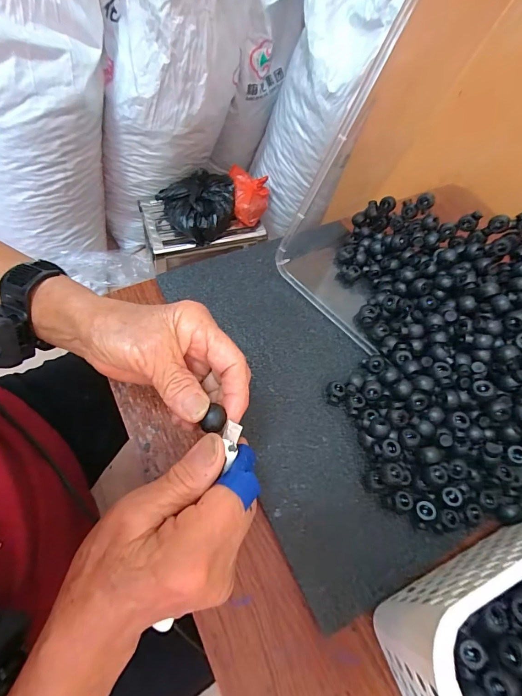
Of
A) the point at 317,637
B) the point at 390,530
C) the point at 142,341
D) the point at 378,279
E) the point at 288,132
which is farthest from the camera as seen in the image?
the point at 288,132

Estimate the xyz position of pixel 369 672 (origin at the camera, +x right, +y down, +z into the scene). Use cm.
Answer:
(7.3, 22.4, 27.7)

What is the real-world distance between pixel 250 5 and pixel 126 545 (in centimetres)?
89.6

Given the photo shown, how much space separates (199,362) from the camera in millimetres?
245

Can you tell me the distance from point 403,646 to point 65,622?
0.208 meters

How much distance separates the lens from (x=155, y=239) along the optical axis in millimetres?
962

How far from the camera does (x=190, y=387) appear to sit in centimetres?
22.2

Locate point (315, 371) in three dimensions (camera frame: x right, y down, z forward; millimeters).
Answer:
(51, 21, 360)

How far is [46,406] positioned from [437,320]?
449mm

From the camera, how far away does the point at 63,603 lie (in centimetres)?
17.9

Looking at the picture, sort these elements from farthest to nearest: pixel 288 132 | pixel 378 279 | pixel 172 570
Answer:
pixel 288 132 > pixel 378 279 > pixel 172 570

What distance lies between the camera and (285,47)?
76.4 cm

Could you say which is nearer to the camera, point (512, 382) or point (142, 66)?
point (512, 382)

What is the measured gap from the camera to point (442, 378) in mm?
332

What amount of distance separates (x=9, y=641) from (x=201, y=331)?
21.9cm

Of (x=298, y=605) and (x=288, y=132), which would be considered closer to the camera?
(x=298, y=605)

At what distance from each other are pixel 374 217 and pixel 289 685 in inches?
17.09

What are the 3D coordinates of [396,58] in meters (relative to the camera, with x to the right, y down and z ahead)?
(0.205, -0.445, 0.534)

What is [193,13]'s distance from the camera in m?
0.527

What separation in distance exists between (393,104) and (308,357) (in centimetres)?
53.7

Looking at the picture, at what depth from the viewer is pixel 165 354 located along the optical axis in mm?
214

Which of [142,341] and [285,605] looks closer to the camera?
[142,341]

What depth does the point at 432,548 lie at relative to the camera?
0.310 m
